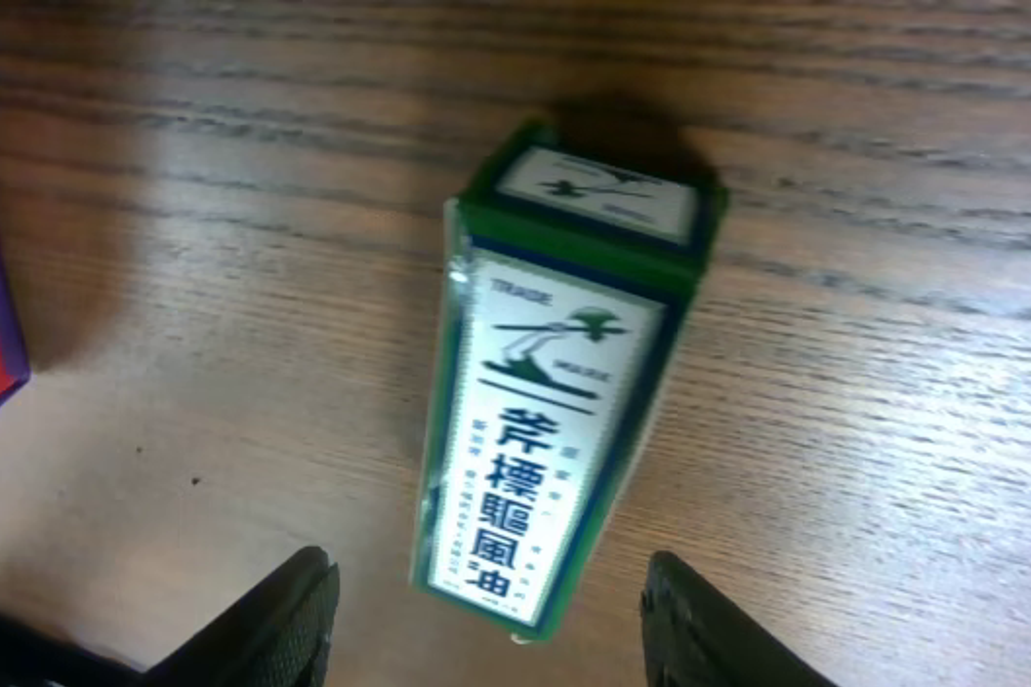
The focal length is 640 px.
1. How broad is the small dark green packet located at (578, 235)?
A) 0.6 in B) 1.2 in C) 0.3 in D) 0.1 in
B
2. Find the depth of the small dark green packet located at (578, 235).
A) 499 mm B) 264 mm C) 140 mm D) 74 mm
D
